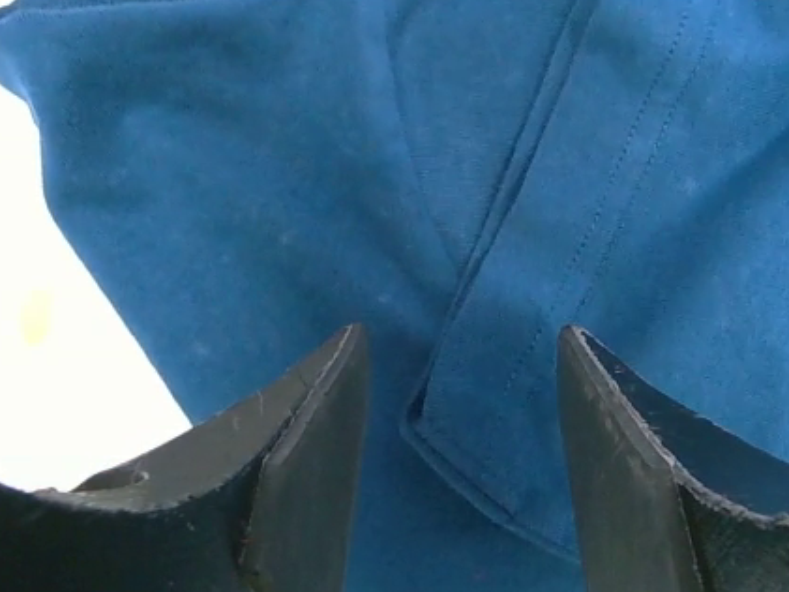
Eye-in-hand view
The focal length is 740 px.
For the fingers to line up with the navy cloth at 666,81, the hand should shift 4.5 centimeters right.
The approach depth from the fingertips to the navy cloth at 666,81 is about 5.2 centimeters.
